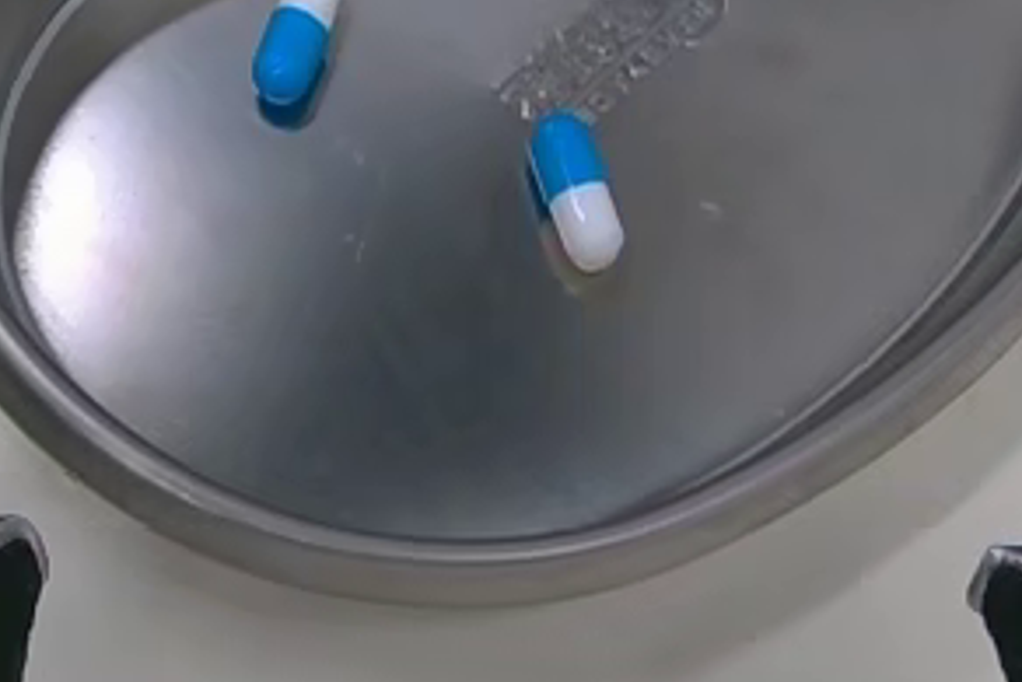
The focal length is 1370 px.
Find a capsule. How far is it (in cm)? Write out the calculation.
Location: (565, 148)
Endpoints: (552, 118), (603, 270)
Apparent size = √((603 - 552)² + (270 - 118)²) = 160 px
Actual size ≈ 2.1 cm
Distance = focal length × actual size / apparent size = 1370 × 2.1 / 160 = 18.0 cm
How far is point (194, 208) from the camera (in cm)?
16.7
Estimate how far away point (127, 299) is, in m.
0.163
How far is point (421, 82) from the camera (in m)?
0.174
